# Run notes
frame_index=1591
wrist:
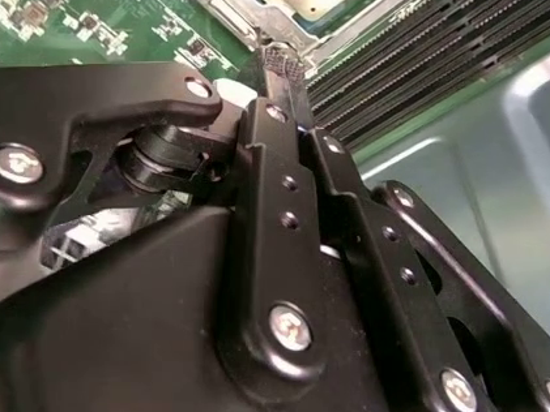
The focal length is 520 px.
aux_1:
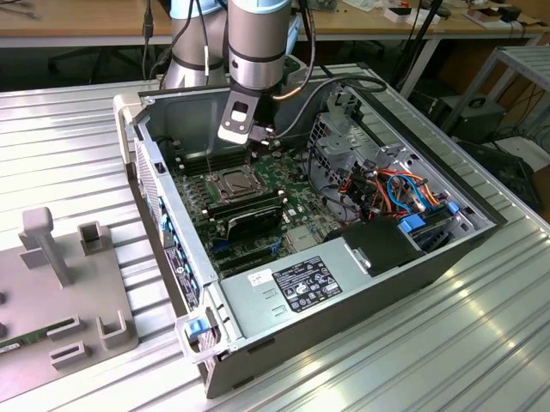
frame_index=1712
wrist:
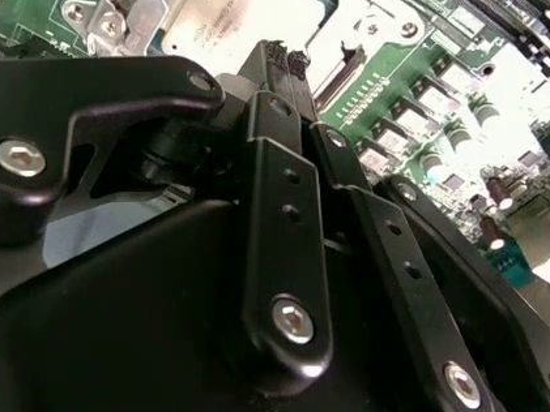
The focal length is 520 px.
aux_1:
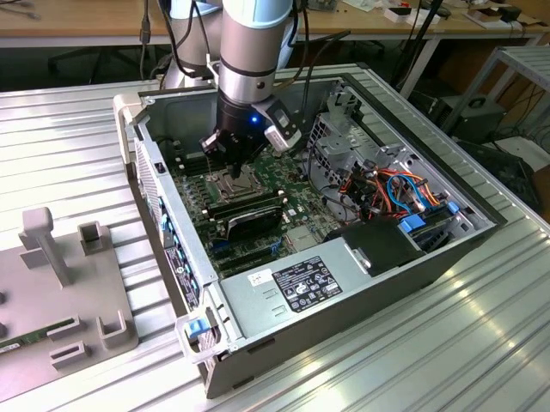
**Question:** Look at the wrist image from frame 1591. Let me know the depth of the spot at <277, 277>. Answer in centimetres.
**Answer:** 7.6

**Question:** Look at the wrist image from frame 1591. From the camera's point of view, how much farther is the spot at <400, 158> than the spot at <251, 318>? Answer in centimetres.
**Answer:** 15.7

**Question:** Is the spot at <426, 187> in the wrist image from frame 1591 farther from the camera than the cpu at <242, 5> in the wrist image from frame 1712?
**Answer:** yes

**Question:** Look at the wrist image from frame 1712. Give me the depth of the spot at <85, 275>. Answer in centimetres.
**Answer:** 6.7

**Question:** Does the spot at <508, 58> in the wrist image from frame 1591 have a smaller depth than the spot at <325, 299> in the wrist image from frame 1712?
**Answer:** no

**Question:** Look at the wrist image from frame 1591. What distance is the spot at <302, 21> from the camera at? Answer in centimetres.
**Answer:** 17.8

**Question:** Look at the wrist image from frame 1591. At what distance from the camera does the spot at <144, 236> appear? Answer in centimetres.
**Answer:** 7.9

